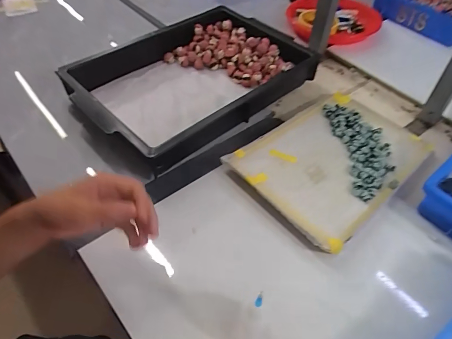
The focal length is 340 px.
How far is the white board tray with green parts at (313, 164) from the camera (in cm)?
54.9
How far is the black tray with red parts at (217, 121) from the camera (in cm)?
61.5
